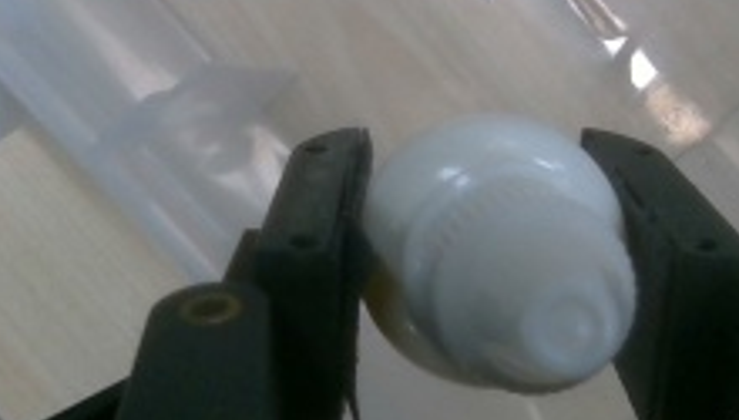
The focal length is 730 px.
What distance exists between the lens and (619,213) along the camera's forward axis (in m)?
0.09

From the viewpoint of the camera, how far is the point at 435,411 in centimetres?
22.3

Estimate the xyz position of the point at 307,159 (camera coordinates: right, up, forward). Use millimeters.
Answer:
(-9, 7, 102)

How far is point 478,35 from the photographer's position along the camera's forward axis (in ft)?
0.67

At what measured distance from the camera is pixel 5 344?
231 mm

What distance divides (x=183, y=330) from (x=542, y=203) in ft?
0.12

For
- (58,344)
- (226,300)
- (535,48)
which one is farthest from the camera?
(58,344)

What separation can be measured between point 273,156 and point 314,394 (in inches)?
5.62

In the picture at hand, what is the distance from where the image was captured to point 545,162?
0.08 m

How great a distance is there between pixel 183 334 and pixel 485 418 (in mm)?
170

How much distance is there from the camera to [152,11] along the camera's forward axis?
209 mm

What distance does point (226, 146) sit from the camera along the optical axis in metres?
0.21

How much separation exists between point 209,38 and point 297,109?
0.03 m

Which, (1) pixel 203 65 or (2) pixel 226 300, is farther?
(1) pixel 203 65

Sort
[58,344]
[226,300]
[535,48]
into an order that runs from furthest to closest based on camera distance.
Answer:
1. [58,344]
2. [535,48]
3. [226,300]

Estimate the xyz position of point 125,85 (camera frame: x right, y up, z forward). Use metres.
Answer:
(-0.071, 0.037, 0.213)

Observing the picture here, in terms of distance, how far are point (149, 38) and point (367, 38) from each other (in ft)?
0.21

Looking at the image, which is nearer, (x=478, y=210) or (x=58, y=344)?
(x=478, y=210)

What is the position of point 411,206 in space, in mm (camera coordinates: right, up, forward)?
(5, 1, 83)

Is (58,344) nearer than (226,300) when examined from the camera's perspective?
No

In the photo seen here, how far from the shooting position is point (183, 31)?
0.21 m

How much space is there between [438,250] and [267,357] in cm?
2.1

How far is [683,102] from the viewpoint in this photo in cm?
20.5
